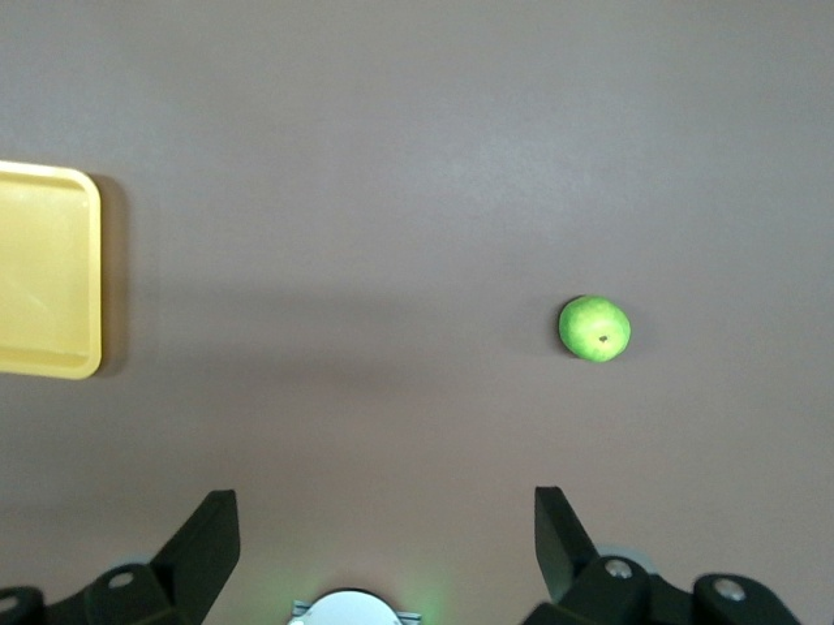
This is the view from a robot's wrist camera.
Question: To hold on to the glossy round green apple @ 594,328 with a single half-width crop, which side should I cut away, right or left?
Answer: left

Question: A puck slides from the glossy round green apple @ 594,328 horizontally toward the left border of the image. Will it go over the image's central vertical line?
Answer: yes

